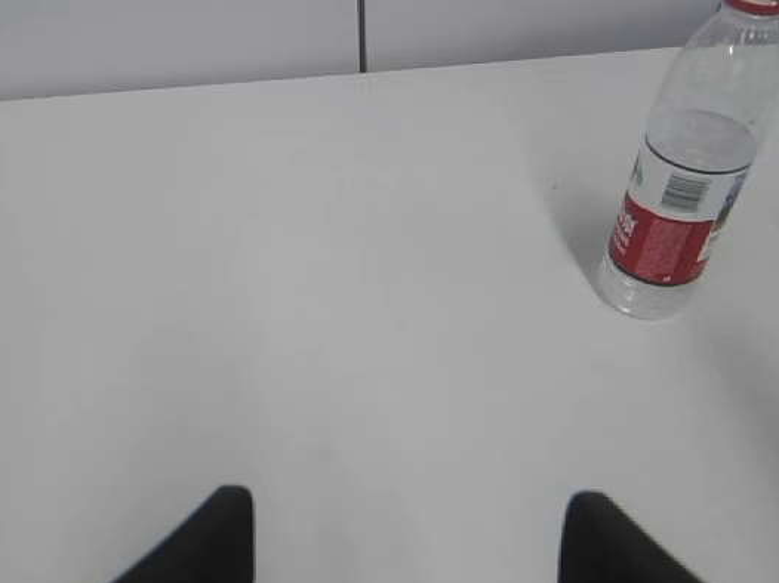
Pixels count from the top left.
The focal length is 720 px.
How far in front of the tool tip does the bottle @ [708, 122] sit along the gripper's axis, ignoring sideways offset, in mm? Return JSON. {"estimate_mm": 249}
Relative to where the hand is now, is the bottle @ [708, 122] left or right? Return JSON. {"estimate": "right"}
